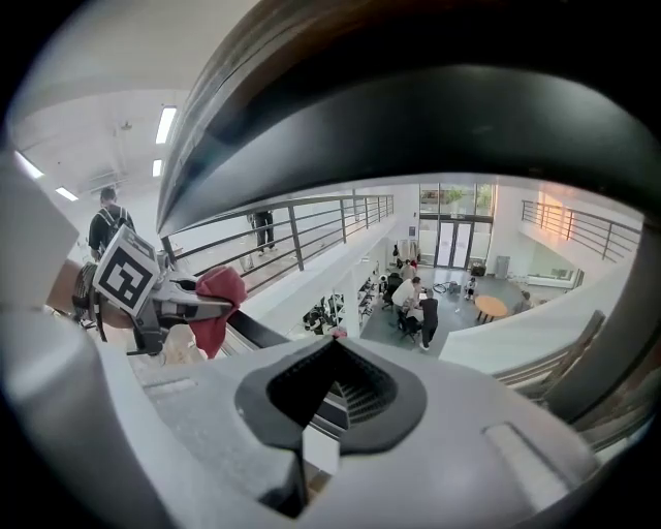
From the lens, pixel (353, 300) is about 324.8 centimeters away.
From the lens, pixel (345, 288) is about 318.4 centimeters away.
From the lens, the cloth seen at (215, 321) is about 20.6 centimeters away.
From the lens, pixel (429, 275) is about 651.3 centimeters away.
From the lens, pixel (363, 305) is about 406.0 centimeters away.
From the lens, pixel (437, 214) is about 621.9 centimeters away.
